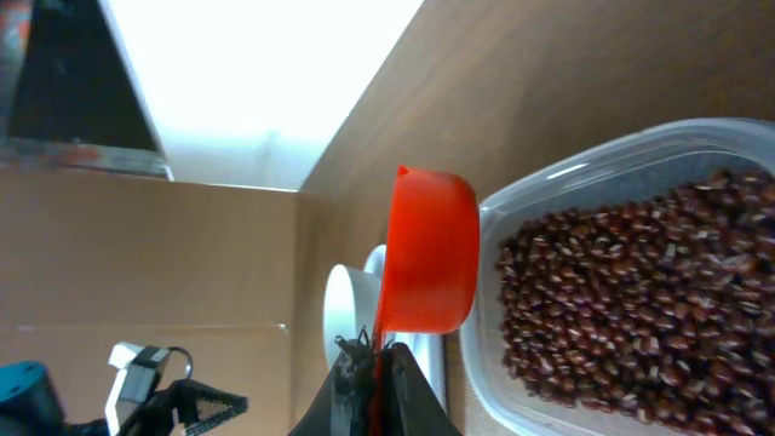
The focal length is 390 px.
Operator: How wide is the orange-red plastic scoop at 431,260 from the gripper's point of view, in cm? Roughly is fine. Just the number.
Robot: 3
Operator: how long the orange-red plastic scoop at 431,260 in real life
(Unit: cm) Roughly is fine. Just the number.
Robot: 5
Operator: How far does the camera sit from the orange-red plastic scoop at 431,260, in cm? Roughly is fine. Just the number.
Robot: 12
